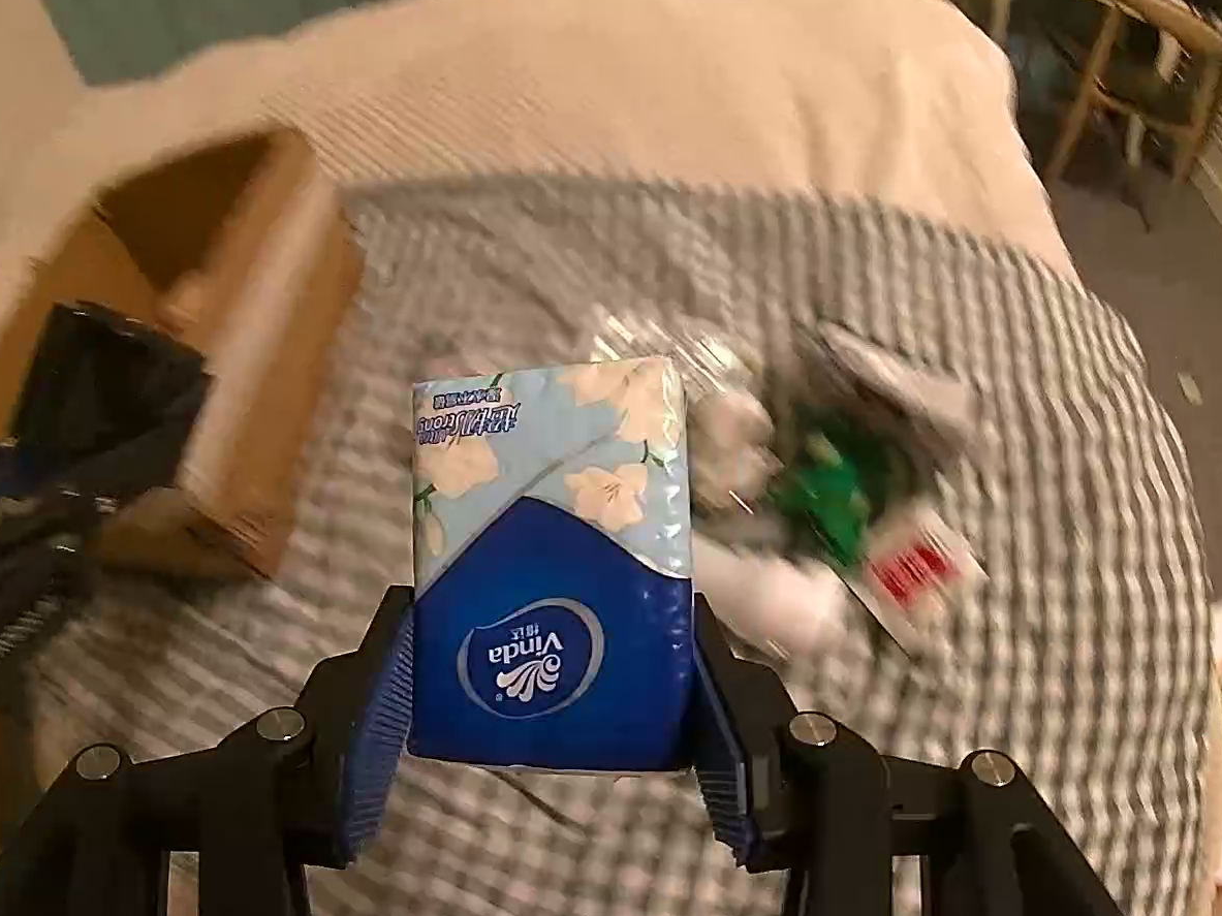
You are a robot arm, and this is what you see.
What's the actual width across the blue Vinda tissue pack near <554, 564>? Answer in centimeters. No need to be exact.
Roughly 5 cm.

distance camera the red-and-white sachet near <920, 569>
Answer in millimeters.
Depth: 282 mm.

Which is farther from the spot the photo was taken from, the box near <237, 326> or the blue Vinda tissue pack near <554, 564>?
The box is the more distant one.

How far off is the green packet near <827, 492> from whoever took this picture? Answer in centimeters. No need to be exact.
Somewhere near 32 cm.

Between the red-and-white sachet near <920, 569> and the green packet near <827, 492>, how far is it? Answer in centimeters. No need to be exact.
Around 7 cm.

